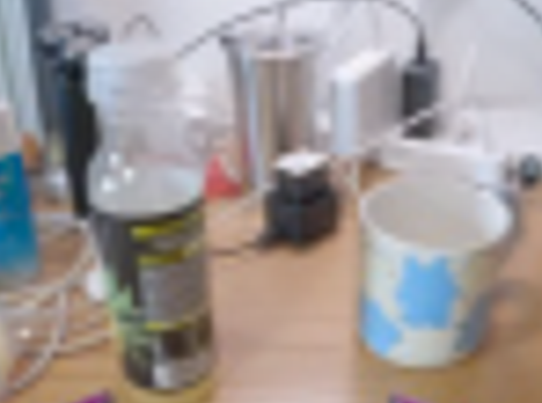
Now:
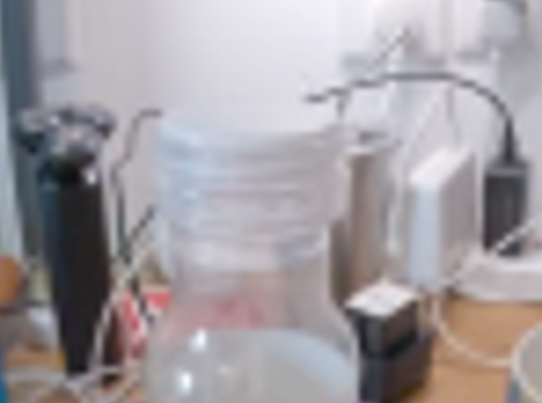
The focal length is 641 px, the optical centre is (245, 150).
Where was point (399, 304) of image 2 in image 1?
[311, 165]
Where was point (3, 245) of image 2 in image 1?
[26, 125]
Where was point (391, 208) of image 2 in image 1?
[319, 95]
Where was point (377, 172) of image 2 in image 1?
[306, 68]
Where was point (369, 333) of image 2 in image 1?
[289, 187]
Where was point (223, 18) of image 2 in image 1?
out of view
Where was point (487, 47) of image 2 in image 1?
out of view
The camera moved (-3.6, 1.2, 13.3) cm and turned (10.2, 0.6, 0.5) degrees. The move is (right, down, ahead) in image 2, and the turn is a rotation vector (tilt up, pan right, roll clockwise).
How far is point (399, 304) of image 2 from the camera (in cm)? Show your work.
Match in image 1: (311, 165)
Lens distortion: too large to triangulate
Depth ≈ 31.9 cm
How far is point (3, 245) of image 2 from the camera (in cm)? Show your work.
Match in image 1: (26, 125)
Lens distortion: too large to triangulate
Depth ≈ 49.7 cm
